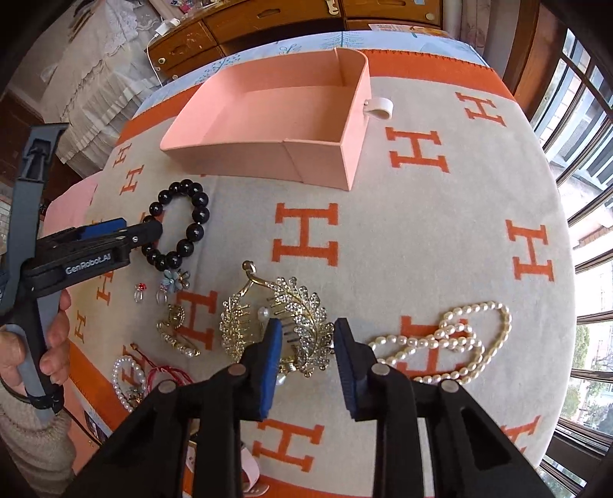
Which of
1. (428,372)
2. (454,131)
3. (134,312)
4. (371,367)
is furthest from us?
(134,312)

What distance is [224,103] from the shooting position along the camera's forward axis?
0.699 ft

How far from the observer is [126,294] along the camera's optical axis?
196 millimetres

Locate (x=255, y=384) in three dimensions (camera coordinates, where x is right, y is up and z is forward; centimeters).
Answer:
(-1.8, -4.2, 7.3)

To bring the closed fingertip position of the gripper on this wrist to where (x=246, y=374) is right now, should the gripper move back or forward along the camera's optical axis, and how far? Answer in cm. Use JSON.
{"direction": "back", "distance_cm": 5.4}

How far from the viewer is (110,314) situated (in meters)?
0.198

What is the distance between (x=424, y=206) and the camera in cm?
14.2

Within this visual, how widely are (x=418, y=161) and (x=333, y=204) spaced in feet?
0.245

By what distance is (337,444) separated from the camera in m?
0.120

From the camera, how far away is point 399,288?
0.443 feet

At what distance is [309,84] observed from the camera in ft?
0.632

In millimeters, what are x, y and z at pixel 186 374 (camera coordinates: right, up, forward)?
(-97, -88, 155)

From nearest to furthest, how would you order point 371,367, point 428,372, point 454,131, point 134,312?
1. point 371,367
2. point 428,372
3. point 454,131
4. point 134,312

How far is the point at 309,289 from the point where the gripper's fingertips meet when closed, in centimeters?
2.8

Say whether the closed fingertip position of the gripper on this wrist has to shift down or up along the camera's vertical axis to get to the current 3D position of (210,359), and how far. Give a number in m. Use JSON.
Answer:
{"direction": "down", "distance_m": 0.035}

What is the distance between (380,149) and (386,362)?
0.151m

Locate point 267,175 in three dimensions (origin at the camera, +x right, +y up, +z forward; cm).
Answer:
(-3.1, 6.9, 17.2)

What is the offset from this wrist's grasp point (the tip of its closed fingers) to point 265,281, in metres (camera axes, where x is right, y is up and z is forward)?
(-0.027, 0.026, 0.013)

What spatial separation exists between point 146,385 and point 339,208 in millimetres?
234

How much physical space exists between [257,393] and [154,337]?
0.163 metres

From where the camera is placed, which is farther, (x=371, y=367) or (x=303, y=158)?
(x=303, y=158)

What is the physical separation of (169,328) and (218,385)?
13.5 centimetres

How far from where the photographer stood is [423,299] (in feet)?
0.425

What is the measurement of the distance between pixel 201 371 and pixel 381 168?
0.671 feet

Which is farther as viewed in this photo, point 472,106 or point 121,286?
point 121,286

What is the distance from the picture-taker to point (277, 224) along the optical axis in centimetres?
16.6

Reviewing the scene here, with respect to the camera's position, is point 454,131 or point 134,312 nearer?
point 454,131
